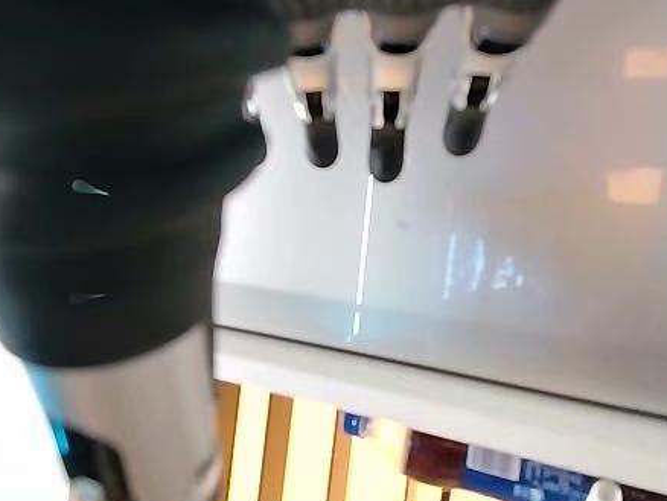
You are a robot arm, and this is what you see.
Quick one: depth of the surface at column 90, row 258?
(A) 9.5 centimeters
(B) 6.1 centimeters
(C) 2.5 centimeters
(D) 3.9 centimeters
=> B
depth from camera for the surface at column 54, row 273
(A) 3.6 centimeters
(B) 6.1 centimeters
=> B
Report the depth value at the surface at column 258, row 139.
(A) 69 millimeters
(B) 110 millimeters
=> A
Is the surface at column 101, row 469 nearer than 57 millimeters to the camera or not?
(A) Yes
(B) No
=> B
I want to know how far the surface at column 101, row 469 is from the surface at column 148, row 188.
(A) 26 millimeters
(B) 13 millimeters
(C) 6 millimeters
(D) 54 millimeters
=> D
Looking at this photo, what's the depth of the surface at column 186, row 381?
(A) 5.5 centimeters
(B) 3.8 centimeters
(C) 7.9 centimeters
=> C
